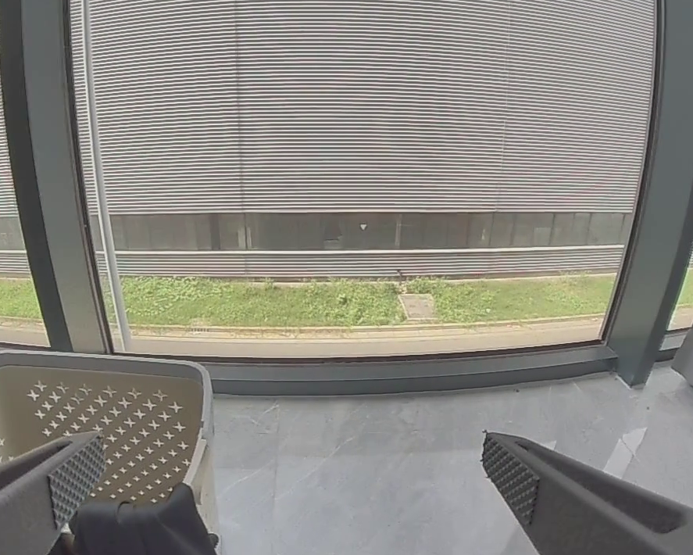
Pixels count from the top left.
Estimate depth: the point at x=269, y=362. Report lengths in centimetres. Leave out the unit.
104.1
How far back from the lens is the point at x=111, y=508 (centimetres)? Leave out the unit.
30.2
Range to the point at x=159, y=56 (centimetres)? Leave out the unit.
69.7
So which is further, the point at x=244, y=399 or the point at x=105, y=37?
point at x=244, y=399
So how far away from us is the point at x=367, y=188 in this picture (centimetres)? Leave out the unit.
88.4
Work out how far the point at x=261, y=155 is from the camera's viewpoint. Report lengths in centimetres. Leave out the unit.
82.1
